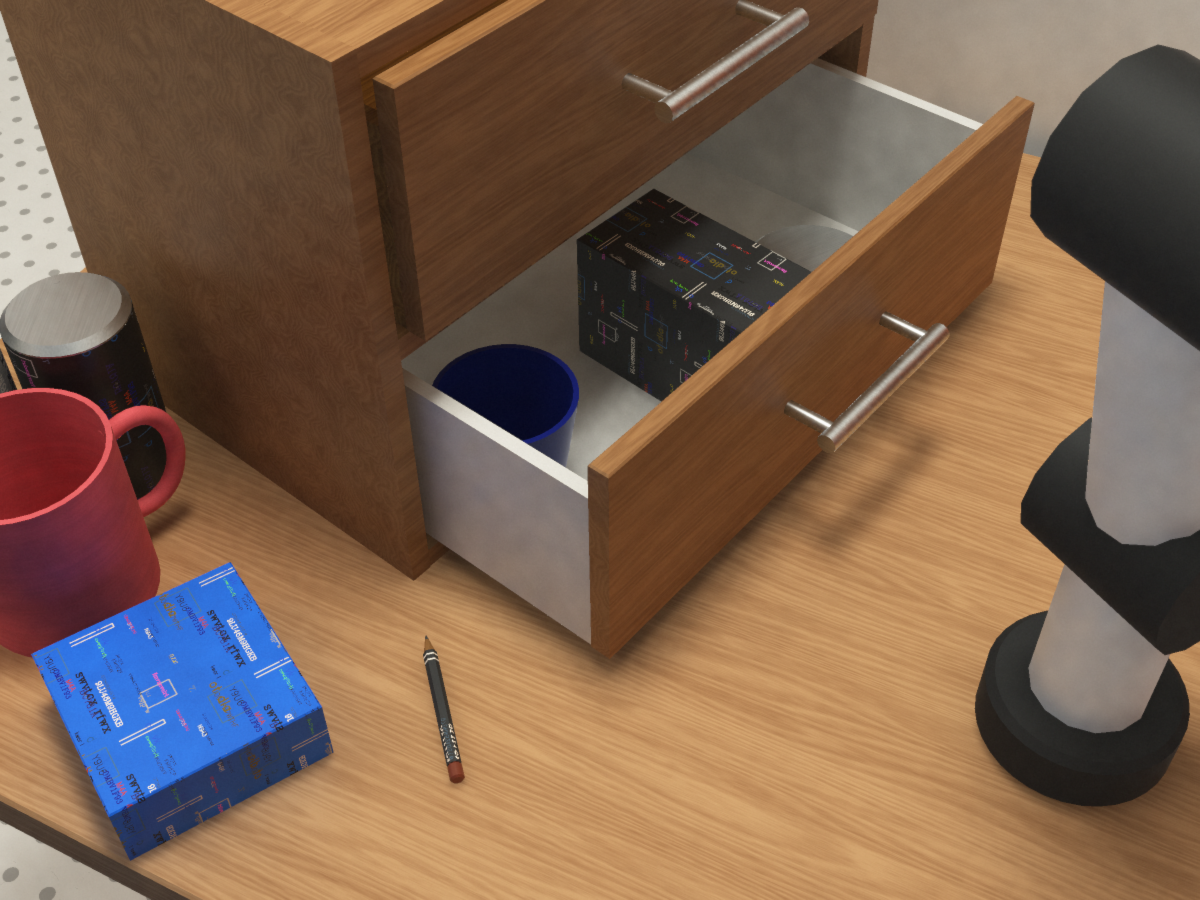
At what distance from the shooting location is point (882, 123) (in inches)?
34.91

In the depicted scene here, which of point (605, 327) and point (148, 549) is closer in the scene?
point (148, 549)

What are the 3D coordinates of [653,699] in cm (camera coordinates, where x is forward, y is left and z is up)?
(71.4, -2.6, -12.3)

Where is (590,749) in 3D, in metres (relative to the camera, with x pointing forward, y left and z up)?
(0.695, 0.005, -0.144)

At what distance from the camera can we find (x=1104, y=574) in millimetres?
578

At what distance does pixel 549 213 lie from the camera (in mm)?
686

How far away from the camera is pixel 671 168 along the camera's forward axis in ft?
3.286

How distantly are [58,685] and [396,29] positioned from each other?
0.342 metres

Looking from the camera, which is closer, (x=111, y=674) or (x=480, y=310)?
(x=111, y=674)

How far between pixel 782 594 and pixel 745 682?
0.198 ft

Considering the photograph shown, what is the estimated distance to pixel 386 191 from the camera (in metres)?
0.611

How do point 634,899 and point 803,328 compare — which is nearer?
point 634,899

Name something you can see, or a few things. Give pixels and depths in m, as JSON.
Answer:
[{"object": "mug", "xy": [82, 533], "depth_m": 0.688}, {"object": "pencil", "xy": [443, 713], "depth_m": 0.702}]

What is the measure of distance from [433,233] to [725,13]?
21.0 centimetres

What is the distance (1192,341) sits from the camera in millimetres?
443

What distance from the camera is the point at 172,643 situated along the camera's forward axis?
0.691 m

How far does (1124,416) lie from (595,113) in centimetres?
29.0

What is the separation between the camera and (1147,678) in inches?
24.85
